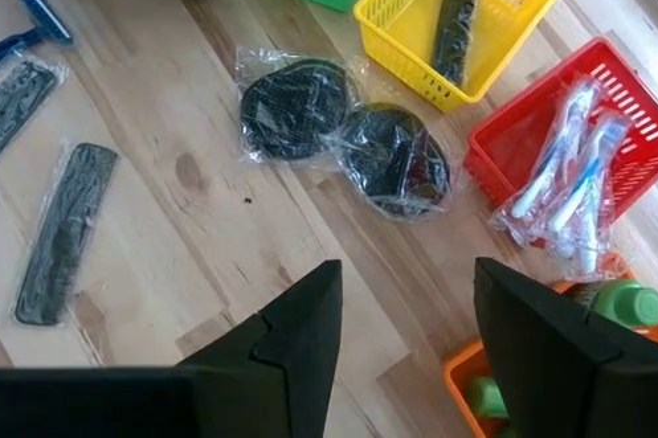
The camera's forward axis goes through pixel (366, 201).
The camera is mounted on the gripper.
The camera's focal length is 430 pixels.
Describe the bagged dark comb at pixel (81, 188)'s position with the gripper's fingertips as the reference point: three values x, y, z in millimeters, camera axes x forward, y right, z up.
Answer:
195, -219, 27
